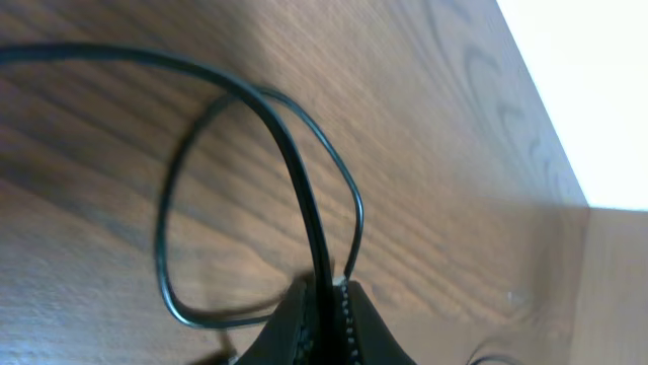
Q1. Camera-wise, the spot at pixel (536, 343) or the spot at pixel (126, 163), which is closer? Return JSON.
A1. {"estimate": "spot at pixel (126, 163)"}

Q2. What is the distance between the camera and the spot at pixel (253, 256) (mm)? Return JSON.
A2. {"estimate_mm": 170}

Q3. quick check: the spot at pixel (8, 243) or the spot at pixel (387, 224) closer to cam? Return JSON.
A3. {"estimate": "spot at pixel (8, 243)"}

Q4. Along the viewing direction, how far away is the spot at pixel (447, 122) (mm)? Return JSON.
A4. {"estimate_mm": 303}

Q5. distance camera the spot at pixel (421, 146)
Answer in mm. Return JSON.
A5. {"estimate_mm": 275}

